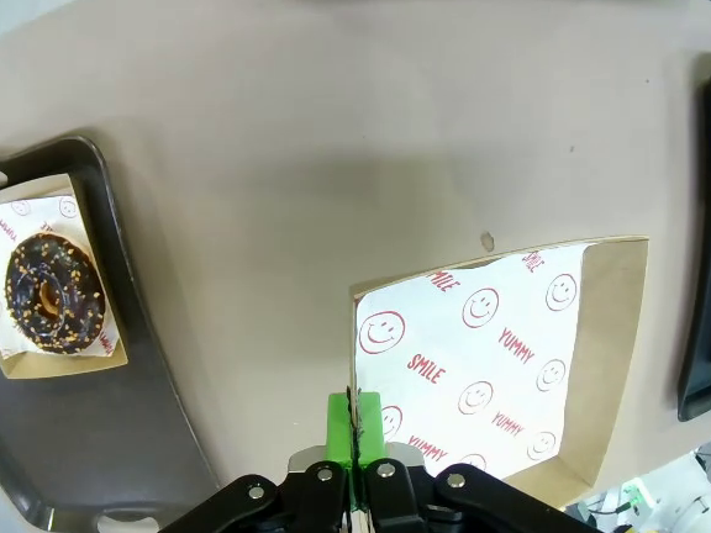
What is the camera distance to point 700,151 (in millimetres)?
312

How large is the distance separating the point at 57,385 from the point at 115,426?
6.5 centimetres

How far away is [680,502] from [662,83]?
685mm

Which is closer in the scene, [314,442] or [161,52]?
[161,52]

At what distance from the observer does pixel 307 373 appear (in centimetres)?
34.7

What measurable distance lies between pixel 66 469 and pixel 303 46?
17.85 inches

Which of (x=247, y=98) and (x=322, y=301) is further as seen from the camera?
(x=322, y=301)

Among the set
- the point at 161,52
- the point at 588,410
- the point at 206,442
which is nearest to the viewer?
the point at 588,410

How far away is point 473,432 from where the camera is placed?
0.584 feet

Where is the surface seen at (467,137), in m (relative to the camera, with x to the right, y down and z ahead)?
(0.078, -0.090, 0.297)

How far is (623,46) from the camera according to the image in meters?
0.28

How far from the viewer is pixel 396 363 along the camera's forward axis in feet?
0.50

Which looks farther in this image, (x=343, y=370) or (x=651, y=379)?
(x=651, y=379)

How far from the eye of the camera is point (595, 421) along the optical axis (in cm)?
18.5

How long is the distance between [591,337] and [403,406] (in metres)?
0.09

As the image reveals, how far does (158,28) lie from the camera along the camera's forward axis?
254mm

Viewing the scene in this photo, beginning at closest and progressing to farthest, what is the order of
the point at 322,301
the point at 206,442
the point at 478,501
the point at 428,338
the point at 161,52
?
1. the point at 478,501
2. the point at 428,338
3. the point at 161,52
4. the point at 322,301
5. the point at 206,442

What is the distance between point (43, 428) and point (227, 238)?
11.12 inches

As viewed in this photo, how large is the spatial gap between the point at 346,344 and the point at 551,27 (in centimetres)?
28.8

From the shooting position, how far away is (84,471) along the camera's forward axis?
36.4cm

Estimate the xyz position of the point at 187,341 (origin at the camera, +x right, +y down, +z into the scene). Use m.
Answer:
(-0.132, 0.058, 0.329)

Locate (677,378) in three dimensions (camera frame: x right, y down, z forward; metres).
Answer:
(0.358, 0.120, 0.396)

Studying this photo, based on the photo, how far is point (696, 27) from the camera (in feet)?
0.90
